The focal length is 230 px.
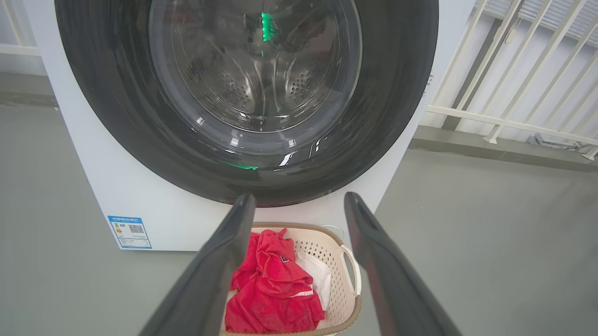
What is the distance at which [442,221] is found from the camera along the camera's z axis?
0.896 m

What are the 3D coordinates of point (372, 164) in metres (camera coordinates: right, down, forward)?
(0.133, -0.025, 0.417)

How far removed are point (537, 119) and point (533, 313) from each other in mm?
1480

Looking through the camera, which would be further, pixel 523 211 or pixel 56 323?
pixel 523 211

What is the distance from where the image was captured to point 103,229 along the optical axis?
51.5 cm

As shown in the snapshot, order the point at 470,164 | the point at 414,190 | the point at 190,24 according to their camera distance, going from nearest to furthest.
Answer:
the point at 190,24, the point at 414,190, the point at 470,164

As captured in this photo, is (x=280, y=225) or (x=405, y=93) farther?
(x=280, y=225)

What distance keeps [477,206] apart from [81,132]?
1.417m

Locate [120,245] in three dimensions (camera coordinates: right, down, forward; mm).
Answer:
(-406, 152, 494)

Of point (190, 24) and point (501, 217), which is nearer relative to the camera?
point (190, 24)

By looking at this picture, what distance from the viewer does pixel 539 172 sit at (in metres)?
1.572

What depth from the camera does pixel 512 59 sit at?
50.07 inches

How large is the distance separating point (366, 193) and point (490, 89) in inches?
59.59

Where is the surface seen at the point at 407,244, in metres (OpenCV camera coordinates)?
(0.356, 0.221, 0.745)

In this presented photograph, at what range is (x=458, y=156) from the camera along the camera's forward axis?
1510mm

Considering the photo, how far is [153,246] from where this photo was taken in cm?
51.5

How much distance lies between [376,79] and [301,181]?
0.707 feet

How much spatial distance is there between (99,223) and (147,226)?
0.498ft

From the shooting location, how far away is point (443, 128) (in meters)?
1.535

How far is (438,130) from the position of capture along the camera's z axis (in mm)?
1510

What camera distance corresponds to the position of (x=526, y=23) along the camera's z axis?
1.174 metres

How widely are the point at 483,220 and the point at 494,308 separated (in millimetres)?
470

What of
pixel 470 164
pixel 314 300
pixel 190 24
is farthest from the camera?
pixel 470 164
